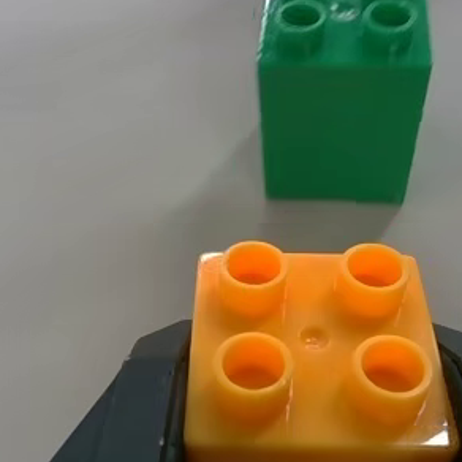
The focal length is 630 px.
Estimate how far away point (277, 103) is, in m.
0.12
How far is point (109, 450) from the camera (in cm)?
6.5
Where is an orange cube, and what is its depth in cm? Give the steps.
Position in the image: (317, 393)
Edge pixels: (189, 404), (450, 407)
Apparent size = sqrt((450 - 189)^2 + (407 - 404)^2) = 261 px
Actual size: about 3.1 cm
Distance from the camera = focal length * actual size / apparent size = 630 * 3.1 / 261 = 7.5 cm
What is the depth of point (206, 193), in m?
0.15
